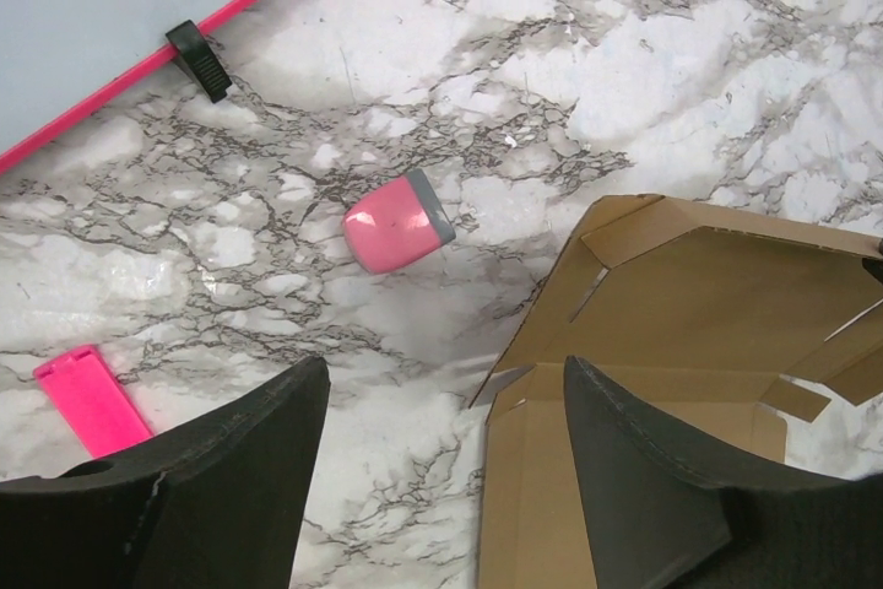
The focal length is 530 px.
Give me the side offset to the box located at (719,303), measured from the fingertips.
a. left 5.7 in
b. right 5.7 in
b.
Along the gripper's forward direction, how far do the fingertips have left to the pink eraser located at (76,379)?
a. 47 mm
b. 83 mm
a.
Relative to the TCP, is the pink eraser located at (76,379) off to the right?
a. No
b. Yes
a.
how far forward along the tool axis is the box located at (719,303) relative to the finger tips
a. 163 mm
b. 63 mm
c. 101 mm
c.
